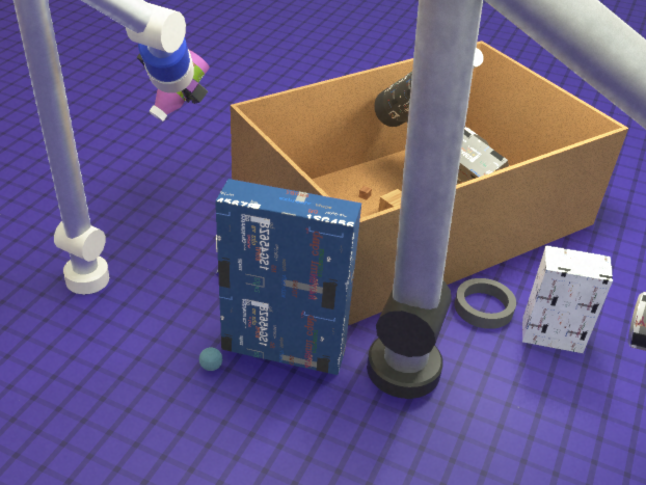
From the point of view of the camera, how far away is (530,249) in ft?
4.858

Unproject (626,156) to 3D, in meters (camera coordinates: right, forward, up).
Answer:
(0.681, 1.764, 0.193)

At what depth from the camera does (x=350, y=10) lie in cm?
231.0

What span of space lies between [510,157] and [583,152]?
0.316 metres

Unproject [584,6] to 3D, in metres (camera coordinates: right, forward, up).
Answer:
(0.266, 0.805, 0.240)

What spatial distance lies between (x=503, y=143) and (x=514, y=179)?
0.406 metres

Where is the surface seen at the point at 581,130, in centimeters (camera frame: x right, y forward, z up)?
(49.4, 150.5, 21.4)

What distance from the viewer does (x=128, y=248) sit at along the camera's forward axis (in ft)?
4.654

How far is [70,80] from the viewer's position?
74.68 inches

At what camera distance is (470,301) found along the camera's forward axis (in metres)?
1.362

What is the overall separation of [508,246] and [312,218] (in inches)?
21.09

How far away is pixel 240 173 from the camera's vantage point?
146.5 cm

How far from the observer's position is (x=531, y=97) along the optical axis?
159.0 cm

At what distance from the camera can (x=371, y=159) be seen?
1.686 m

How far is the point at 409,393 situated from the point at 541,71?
121.1 centimetres

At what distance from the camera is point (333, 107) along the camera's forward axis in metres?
1.540

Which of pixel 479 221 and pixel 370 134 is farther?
pixel 370 134

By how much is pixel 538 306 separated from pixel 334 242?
39.2 cm

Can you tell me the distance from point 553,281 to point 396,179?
517mm
